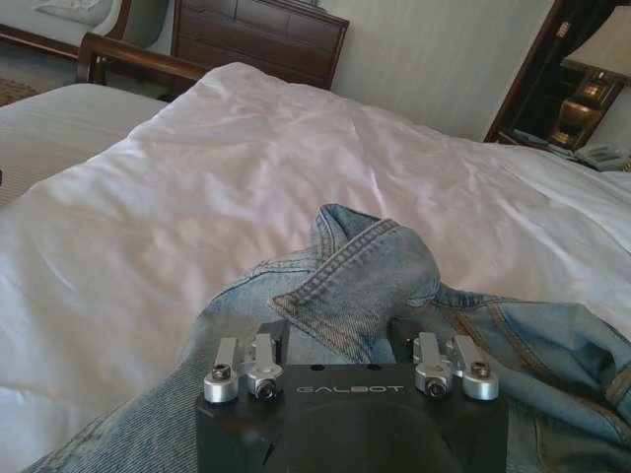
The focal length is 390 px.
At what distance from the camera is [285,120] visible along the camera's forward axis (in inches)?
38.94

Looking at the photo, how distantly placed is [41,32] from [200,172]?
262.8 centimetres

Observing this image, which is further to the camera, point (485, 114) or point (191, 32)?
point (485, 114)

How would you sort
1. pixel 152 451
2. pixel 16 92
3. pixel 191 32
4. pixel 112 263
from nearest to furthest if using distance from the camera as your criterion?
pixel 152 451 → pixel 112 263 → pixel 16 92 → pixel 191 32

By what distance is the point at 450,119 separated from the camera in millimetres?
3510

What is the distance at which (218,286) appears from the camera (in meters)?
0.387

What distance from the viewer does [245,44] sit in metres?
2.685

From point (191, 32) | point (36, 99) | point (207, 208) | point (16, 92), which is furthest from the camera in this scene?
point (191, 32)

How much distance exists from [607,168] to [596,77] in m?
0.588

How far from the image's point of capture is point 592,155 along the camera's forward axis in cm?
201.7

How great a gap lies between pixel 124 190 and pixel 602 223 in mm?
1033

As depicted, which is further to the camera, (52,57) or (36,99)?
(52,57)

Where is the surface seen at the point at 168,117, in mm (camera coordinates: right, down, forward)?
(-283, -237, 739)

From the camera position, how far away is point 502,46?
3215 mm

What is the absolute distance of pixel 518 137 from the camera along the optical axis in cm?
222.4

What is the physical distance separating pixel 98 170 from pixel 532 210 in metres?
0.898

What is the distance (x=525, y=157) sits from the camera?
1363 mm

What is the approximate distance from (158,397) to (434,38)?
3612mm

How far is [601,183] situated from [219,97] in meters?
1.189

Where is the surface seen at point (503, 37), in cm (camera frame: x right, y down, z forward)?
(154.4, -168.6, 318.1)

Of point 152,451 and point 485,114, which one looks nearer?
point 152,451

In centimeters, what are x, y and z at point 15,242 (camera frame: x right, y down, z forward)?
(-25.0, 0.1, 31.9)

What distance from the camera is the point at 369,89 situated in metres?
3.346
